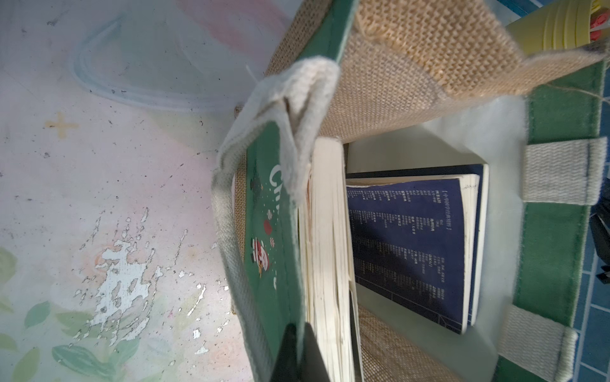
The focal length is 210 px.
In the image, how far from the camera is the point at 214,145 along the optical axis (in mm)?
263

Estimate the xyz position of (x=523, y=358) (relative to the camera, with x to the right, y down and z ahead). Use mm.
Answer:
(159, 107, 151)

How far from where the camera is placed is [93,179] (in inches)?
8.74

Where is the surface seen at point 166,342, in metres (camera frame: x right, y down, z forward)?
(-0.166, 0.168, 0.264)

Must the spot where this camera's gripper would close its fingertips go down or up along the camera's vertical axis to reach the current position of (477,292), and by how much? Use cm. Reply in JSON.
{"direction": "down", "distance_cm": 2.0}

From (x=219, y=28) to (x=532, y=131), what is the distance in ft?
0.998

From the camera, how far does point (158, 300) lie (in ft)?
0.841

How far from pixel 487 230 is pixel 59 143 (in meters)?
0.391

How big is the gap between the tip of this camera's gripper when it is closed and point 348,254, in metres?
0.067

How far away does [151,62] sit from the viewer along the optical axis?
0.230 meters

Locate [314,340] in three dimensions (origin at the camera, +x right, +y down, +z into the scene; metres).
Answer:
(0.005, 0.050, 0.080)

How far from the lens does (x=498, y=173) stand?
0.147 metres

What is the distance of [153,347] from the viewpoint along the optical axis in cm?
25.9

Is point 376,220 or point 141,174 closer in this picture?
point 376,220

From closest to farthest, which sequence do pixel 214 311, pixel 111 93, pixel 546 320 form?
1. pixel 546 320
2. pixel 111 93
3. pixel 214 311

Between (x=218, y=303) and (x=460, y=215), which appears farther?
(x=218, y=303)

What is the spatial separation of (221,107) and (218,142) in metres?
0.040

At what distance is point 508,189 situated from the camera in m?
0.148

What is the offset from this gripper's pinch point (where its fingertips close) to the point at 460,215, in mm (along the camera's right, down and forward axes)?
(116, -39, 59)

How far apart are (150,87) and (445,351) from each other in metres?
0.379

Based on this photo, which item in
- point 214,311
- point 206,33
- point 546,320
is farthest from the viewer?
point 214,311

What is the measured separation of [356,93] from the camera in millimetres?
108

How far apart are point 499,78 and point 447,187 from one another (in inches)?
3.41

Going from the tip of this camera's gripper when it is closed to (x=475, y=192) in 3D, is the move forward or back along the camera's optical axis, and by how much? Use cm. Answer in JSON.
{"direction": "forward", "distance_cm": 6.0}

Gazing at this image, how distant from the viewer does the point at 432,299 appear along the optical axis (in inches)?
7.36

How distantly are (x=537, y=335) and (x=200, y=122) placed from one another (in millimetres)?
348

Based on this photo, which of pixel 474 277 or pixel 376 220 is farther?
pixel 376 220
